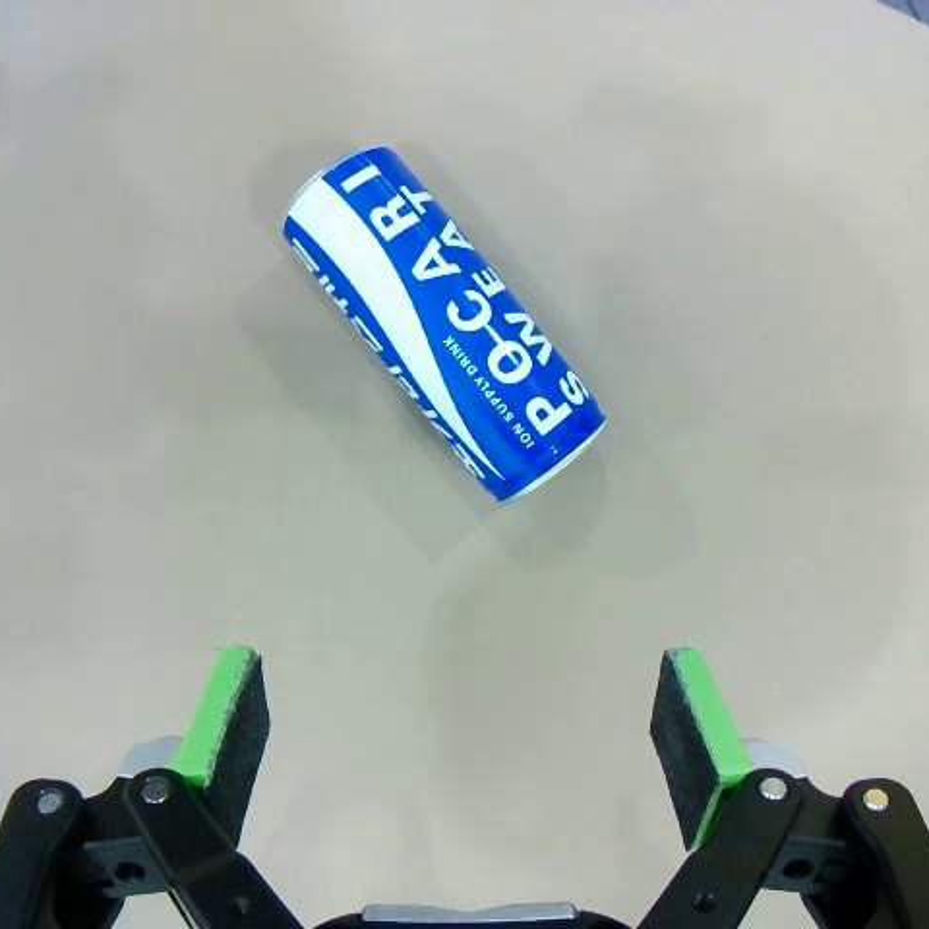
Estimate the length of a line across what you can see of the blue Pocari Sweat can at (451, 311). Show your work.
True size ≈ 4.9 cm
Edges: (386, 364), (496, 276)
Size in pixels = √((496 - 386)² + (364 - 276)²) = 141 px
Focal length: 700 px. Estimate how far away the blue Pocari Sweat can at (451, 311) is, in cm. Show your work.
Distance from the camera = focal length · true size / size in pixels = 700 · 4.9 / 141 = 24.3 cm
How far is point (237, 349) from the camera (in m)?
0.27
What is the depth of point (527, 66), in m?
0.27
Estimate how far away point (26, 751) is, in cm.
28.3
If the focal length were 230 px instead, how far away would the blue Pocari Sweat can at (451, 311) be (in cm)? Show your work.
Distance from the camera = focal length · true size / size in pixels = 230 · 4.9 / 141 = 8.0 cm
